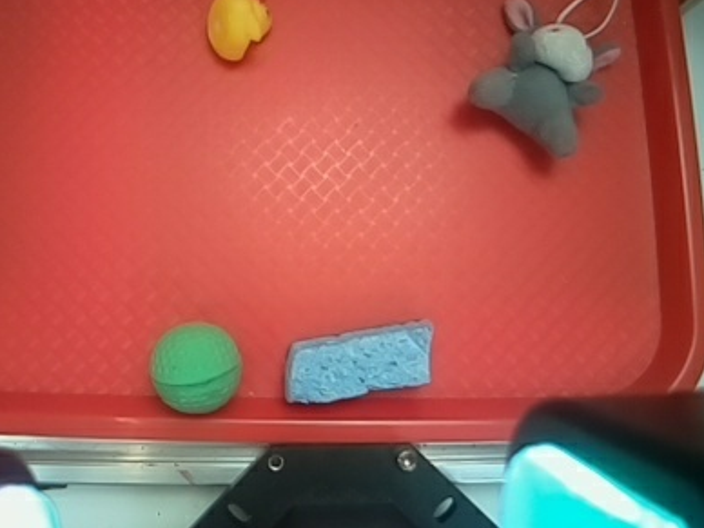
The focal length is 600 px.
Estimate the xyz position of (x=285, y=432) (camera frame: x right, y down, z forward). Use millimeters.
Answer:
(-30, 77, 274)

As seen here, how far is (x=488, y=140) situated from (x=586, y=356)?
12.1cm

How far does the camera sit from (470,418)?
11.39 inches

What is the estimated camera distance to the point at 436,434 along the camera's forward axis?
28.3cm

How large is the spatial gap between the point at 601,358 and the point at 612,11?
0.185 m

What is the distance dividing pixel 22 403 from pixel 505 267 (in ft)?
0.810

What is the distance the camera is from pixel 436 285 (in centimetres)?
30.8

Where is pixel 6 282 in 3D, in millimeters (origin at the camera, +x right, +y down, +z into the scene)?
(-170, 9, 278)

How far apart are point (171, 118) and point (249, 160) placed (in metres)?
0.046

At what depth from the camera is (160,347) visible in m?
0.261

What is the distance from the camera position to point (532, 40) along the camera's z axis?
0.288 m

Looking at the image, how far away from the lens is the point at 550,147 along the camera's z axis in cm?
29.4

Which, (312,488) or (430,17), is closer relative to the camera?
(312,488)

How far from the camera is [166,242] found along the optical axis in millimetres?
291

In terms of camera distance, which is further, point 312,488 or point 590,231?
point 590,231

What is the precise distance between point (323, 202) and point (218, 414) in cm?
11.5

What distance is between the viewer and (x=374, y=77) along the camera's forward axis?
1.024 ft

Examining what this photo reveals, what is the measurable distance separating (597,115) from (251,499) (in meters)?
0.261

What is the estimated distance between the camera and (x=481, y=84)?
11.47 inches

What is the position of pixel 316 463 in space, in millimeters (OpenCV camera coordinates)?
(-16, 90, 272)
